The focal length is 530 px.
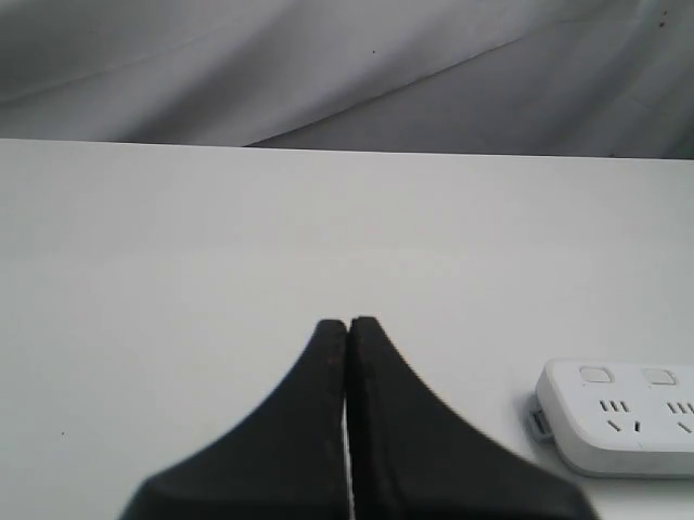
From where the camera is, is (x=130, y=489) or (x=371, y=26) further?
(x=371, y=26)

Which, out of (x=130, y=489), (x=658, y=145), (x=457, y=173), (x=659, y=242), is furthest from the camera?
(x=658, y=145)

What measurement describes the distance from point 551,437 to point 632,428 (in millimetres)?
46

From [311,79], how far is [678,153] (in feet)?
2.592

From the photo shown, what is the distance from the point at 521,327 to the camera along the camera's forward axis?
1.328ft

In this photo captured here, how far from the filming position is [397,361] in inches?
3.76

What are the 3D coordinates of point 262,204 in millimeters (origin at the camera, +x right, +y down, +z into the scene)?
(-85, -33, 551)

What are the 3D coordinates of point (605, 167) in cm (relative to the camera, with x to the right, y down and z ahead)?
(32.9, -8.7, 68.0)

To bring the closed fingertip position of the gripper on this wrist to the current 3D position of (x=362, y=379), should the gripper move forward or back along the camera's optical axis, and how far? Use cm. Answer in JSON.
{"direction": "back", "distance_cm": 2.9}

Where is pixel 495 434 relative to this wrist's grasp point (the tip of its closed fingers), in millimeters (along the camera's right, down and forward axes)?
(88, 87, 201)

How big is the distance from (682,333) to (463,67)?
2.122 feet

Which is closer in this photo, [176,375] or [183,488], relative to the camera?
[183,488]

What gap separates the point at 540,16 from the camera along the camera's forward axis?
0.917 metres

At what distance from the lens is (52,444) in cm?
30.2

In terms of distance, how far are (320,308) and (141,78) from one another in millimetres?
598

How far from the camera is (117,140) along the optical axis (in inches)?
34.74

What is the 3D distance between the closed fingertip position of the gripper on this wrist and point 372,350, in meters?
0.024

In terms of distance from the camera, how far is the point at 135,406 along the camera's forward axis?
0.327m

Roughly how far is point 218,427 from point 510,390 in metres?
0.186

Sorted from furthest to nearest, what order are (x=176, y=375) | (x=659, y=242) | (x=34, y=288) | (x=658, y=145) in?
(x=658, y=145) > (x=659, y=242) > (x=34, y=288) > (x=176, y=375)

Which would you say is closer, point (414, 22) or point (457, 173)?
point (457, 173)

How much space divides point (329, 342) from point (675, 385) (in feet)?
0.984

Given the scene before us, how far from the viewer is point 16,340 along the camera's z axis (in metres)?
0.369

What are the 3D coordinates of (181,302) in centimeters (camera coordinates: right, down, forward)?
(-12.6, 5.1, 41.1)

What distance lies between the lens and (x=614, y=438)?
288mm

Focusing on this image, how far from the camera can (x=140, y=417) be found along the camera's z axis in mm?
320

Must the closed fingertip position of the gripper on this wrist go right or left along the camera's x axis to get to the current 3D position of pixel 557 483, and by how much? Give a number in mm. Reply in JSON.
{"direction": "right", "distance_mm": 21}
